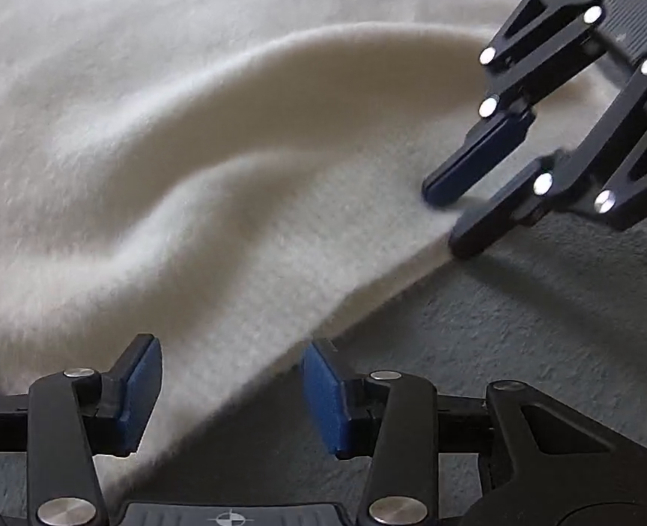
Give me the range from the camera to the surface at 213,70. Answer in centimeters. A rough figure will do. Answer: Around 26 cm
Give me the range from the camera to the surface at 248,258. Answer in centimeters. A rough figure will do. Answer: Around 22 cm
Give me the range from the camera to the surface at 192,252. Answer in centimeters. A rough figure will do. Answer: Around 21 cm
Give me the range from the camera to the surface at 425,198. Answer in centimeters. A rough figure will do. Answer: Around 25 cm
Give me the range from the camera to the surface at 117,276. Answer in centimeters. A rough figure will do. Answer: Around 20 cm
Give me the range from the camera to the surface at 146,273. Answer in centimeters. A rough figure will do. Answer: Around 20 cm
